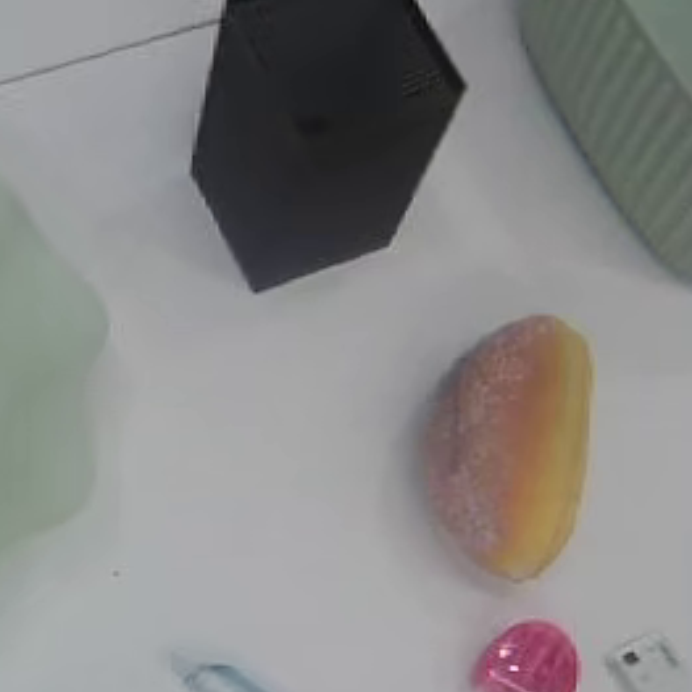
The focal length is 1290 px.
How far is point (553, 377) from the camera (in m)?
0.513
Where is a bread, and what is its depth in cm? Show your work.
Position in the image: (511, 419)
Edges: (493, 572), (518, 321)
Apparent size = √((518 − 493)² + (572 − 321)²) = 252 px
Physical size ≈ 10.4 cm
Distance = focal length × physical size / apparent size = 1290 × 10.4 / 252 = 53.2 cm
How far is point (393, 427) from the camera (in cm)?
56.4
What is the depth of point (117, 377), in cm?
55.7
